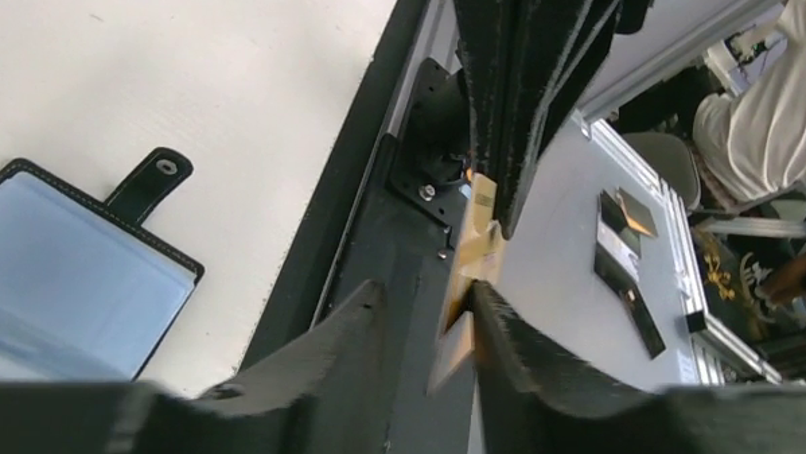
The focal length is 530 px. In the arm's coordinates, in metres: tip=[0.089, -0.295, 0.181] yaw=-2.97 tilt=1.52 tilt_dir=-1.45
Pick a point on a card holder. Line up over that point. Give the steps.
Card holder: at (94, 288)
Going straight down, the gripper lands at: (424, 290)
Error right in the picture ≈ -0.061 m
Error up in the picture ≈ 0.045 m
Picture right, in the arm's axes = (cos(yaw), sin(yaw)) = (cos(-2.97), sin(-2.97)) = (-0.985, -0.171)
Picture up, in the arm's axes = (-sin(yaw), cos(yaw)) = (0.171, -0.985)
Move = error right × picture right + error up × picture up = -0.061 × (-0.985, -0.171) + 0.045 × (0.171, -0.985) = (0.068, -0.034) m
Target = tip + move = (0.089, -0.295) + (0.068, -0.034) = (0.157, -0.329) m
Length of the move = √(0.068² + (-0.034)²) = 0.076 m
Lined up before the move (within 0.02 m)? 0.076 ≥ 0.02, so no
